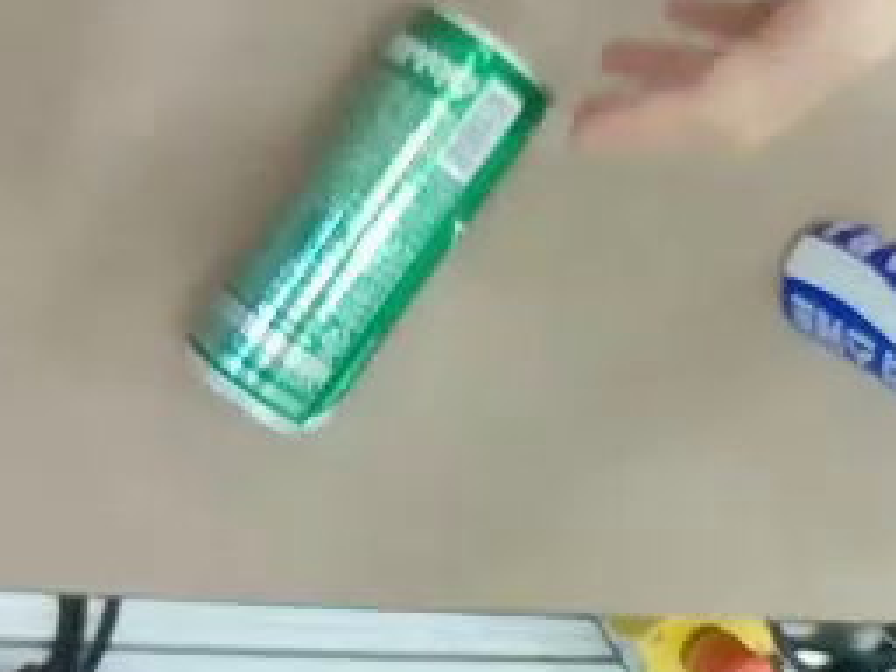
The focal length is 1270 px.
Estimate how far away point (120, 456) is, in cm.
41.9
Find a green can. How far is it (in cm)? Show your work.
Location: (446, 113)
Edges: (246, 406), (491, 40)
Span in the image = √((491 - 246)² + (406 - 40)²) = 440 px
True span ≈ 13.1 cm
Depth = focal length · true span / span in the image = 1270 · 13.1 / 440 = 37.8 cm
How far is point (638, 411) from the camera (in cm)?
49.4
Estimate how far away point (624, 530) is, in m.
0.518
